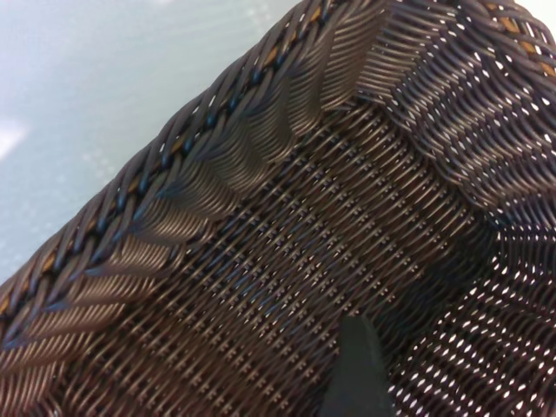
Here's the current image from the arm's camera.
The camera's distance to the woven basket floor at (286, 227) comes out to 279 mm.
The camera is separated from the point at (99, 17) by 261 mm.
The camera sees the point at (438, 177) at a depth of 291 mm.
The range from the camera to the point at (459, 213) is 295 mm.
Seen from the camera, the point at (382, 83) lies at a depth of 267 mm.
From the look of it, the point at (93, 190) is 270 mm from the camera.
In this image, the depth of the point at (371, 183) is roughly 285 mm.
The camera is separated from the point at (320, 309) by 287 mm.
